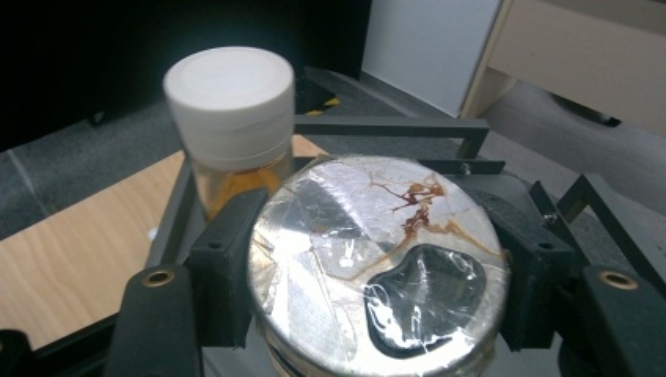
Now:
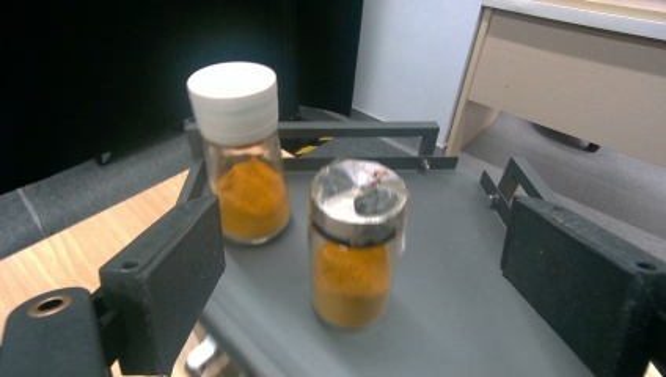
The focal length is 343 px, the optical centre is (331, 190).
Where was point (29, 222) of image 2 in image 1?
[20, 185]
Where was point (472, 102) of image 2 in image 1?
[491, 69]
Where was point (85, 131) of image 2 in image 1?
[75, 88]
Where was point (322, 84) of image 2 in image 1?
[330, 42]
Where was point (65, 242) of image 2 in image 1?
[42, 237]
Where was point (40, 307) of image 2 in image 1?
on the gripper
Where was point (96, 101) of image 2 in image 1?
[85, 56]
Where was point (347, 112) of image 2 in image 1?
[356, 74]
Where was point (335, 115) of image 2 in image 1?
[342, 77]
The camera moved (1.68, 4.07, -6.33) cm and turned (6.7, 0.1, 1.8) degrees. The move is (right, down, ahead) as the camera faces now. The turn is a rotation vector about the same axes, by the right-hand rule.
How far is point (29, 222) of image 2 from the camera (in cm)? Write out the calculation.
Match in image 1: (20, 185)
Lens distortion: small
With the camera's turn undone = (20, 185) rotated by (-6.7, -0.1, -1.8) degrees = (17, 235)
Disparity in y = 235 − 222 = 13 px
Pixels from centre = 235 − 190 = 45 px
Depth = (focal length × move down − pixels from centre × move ahead) ÷ disparity = (343 × 4.07 − 45 × (-6.33)) ÷ 13 = (1396.01 − (-284.85)) ÷ 13 = 1680.86 ÷ 13 = 129.3 cm
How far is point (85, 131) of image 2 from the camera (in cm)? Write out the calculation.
Match in image 1: (75, 88)
Lens distortion: small
With the camera's turn undone = (75, 88) rotated by (-6.7, -0.1, -1.8) degrees = (78, 138)
Disparity in x = 78 − 85 = -7 px, too small to triangulate
Depth ≈ 141.9 cm
